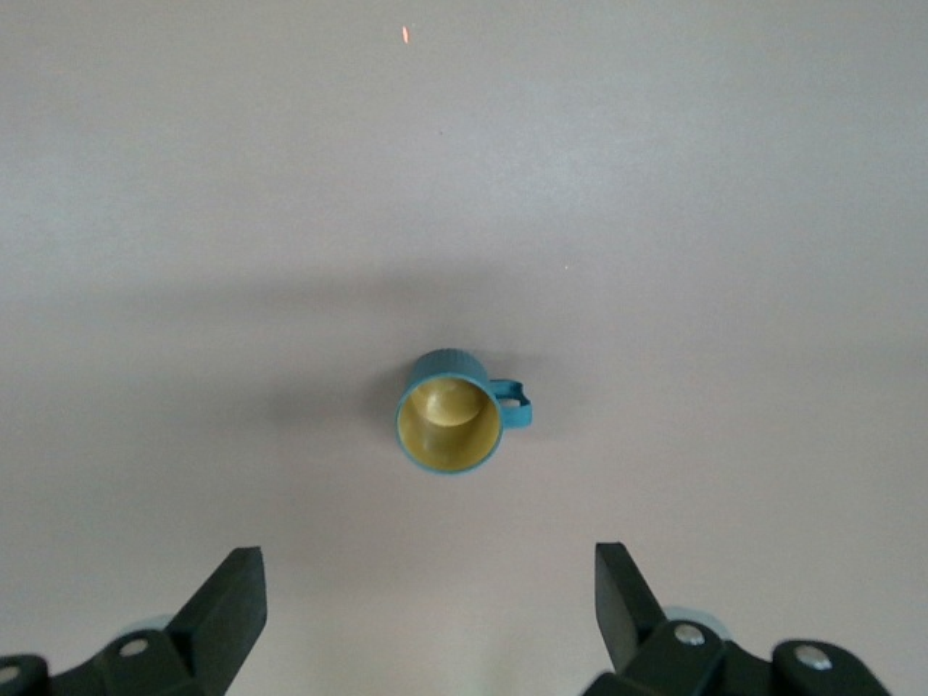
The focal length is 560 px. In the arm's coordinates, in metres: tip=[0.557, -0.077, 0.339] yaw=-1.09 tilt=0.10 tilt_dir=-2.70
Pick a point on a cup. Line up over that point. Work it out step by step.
Cup: pixel (456, 412)
Going straight down, the gripper lands at: (453, 334)
Error right in the picture ~ 0.002 m
Error up in the picture ~ -0.072 m
Picture right, in the arm's axes = (cos(yaw), sin(yaw)) = (cos(-1.09), sin(-1.09)) = (0.462, -0.887)
Picture up, in the arm's axes = (-sin(yaw), cos(yaw)) = (0.887, 0.462)
Move = error right * picture right + error up * picture up = 0.002 * (0.462, -0.887) + (-0.072) * (0.887, 0.462) = (-0.063, -0.035) m
New position = tip + move = (0.557, -0.077) + (-0.063, -0.035) = (0.494, -0.112) m
Distance to move = sqrt((-0.063)**2 + (-0.035)**2) = 0.072 m
Lined up already (within 0.02 m)? 0.072 >= 0.02, so no
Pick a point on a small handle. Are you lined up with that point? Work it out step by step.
Small handle: pixel (516, 416)
Going straight down, the gripper lands at: (453, 334)
Error right in the picture ~ 0.054 m
Error up in the picture ~ -0.061 m
Picture right, in the arm's axes = (cos(yaw), sin(yaw)) = (cos(-1.09), sin(-1.09)) = (0.462, -0.887)
Picture up, in the arm's axes = (-sin(yaw), cos(yaw)) = (0.887, 0.462)
Move = error right * picture right + error up * picture up = 0.054 * (0.462, -0.887) + (-0.061) * (0.887, 0.462) = (-0.029, -0.076) m
New position = tip + move = (0.557, -0.077) + (-0.029, -0.076) = (0.528, -0.153) m
Distance to move = sqrt((-0.029)**2 + (-0.076)**2) = 0.081 m
Lined up (within 0.02 m)? 0.081 >= 0.02, so no
